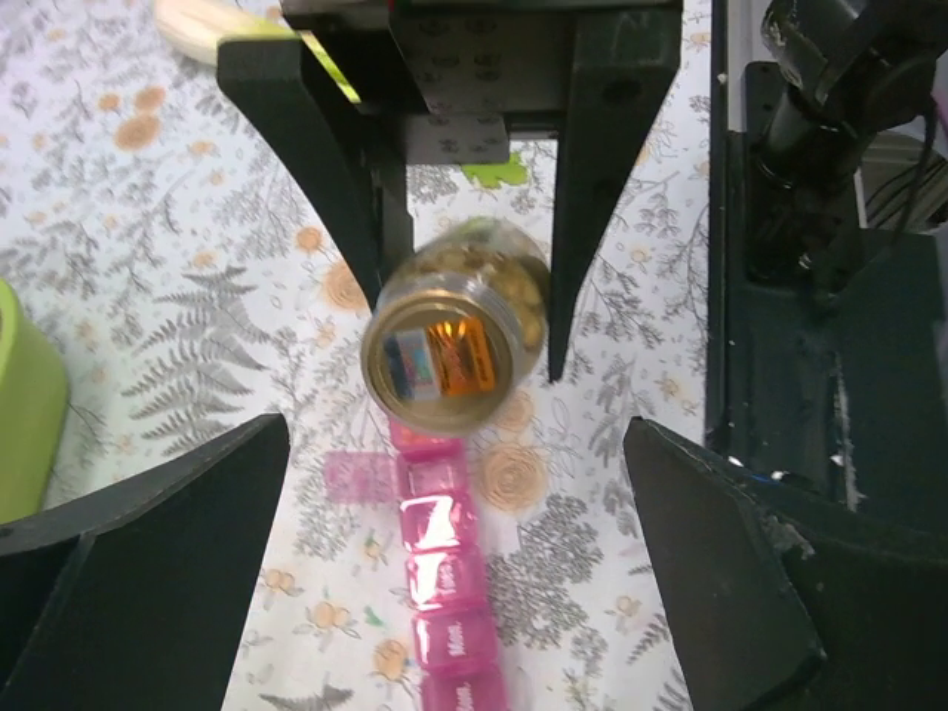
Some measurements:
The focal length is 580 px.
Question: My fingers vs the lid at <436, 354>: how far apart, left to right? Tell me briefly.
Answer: From here, 0.5 centimetres left.

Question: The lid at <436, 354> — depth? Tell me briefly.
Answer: 14.0 centimetres, roughly.

